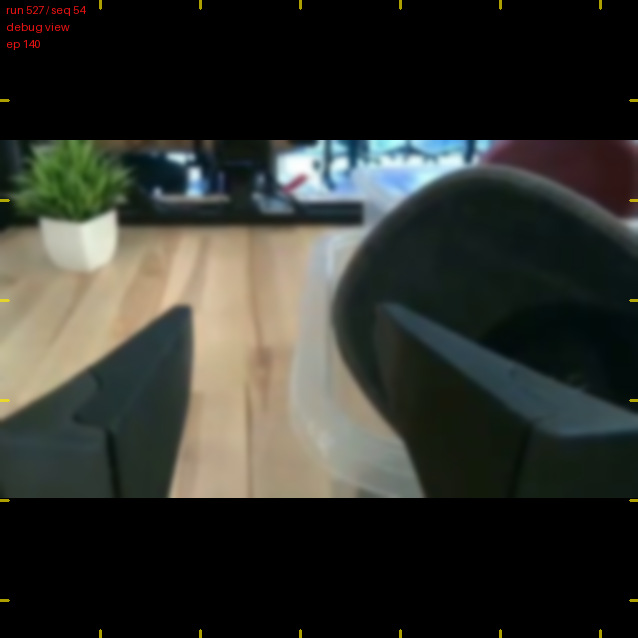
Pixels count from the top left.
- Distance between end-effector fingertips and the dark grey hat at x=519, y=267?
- About 0.118 metres.
